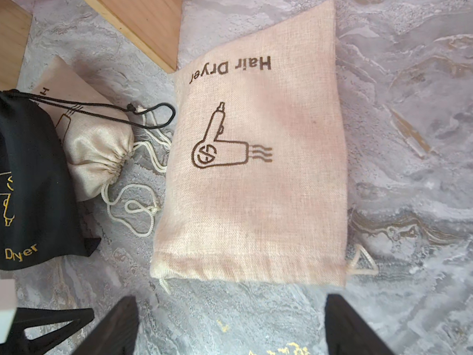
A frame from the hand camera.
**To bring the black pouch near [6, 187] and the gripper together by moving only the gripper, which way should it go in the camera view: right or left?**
left

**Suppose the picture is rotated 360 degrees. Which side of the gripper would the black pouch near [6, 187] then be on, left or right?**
left

